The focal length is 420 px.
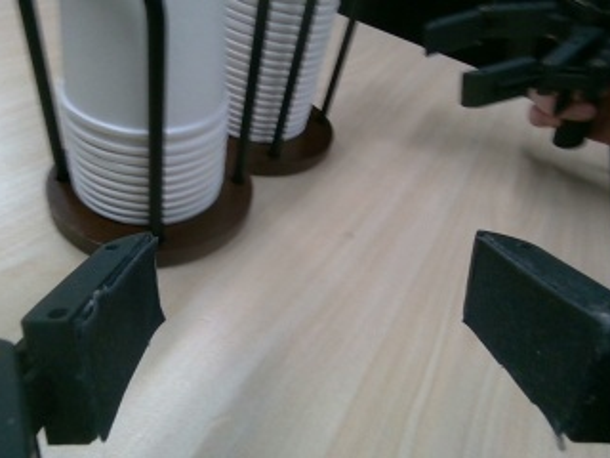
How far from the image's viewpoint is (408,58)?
0.50 meters

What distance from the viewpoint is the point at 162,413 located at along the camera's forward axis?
0.14 m

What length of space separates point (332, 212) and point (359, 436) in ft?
0.43

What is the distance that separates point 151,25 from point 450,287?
0.19 metres

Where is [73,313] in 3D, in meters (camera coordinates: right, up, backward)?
(-0.035, -0.013, -0.060)

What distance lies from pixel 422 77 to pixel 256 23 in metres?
0.33

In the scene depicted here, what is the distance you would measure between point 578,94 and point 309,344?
0.847 feet

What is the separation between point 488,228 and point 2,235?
0.924ft

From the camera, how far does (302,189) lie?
26.2 cm

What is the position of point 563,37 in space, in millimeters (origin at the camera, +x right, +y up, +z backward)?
(174, 129, -291)

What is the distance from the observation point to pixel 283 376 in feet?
0.55

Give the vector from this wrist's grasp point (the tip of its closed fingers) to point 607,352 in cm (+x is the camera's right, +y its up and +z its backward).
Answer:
(4.4, -1.1, 5.0)

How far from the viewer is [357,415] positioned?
164 millimetres

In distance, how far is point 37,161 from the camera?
22.3 cm

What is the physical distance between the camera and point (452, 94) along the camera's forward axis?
446mm

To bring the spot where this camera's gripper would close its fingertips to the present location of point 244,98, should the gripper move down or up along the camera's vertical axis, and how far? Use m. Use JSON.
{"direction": "up", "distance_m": 0.071}

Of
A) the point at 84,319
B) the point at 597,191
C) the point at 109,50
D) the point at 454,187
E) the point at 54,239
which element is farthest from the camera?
the point at 597,191

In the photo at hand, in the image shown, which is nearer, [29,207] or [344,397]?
[344,397]

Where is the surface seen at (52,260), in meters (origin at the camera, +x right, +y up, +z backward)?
(-0.115, -0.014, -0.179)

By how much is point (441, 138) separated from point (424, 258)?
0.16 m

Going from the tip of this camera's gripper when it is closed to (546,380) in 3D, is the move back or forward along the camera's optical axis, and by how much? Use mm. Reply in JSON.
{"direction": "back", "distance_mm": 39}

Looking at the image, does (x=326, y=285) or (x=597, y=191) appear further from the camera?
(x=597, y=191)

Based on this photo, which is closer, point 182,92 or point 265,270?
point 182,92

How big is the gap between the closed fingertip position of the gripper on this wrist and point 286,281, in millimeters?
93

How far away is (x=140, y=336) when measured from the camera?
8.4 cm

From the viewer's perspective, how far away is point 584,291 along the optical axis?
0.07m

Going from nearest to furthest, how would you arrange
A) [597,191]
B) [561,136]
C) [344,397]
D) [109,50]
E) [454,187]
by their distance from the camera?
1. [109,50]
2. [344,397]
3. [454,187]
4. [561,136]
5. [597,191]
